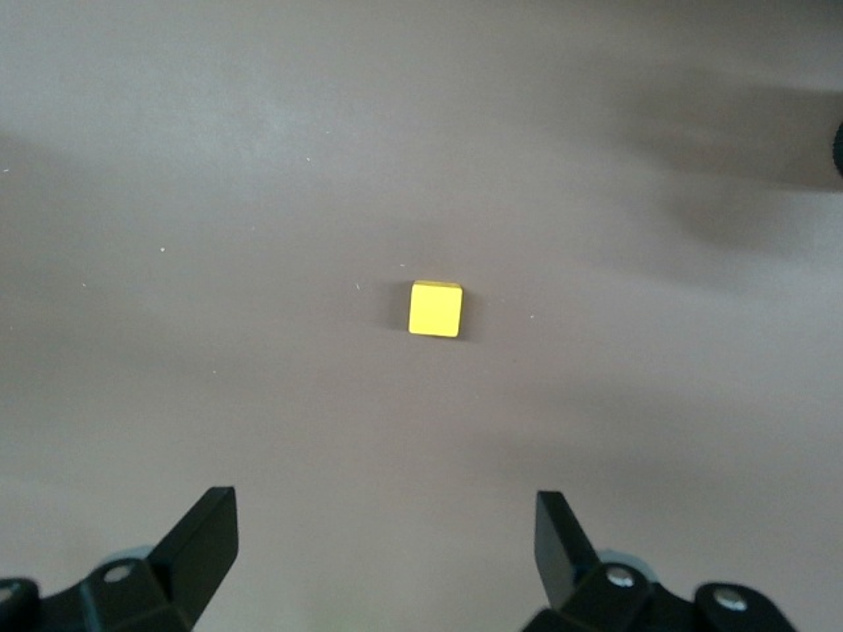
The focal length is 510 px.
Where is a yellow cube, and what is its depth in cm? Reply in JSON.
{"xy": [435, 310], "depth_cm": 51.2}
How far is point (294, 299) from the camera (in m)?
0.564
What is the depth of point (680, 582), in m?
0.601
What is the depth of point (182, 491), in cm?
60.9
